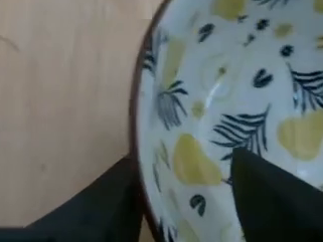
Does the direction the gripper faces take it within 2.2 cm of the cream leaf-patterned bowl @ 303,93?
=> nope
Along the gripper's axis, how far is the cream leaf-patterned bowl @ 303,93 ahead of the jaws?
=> 3.5 cm from the fingertips.
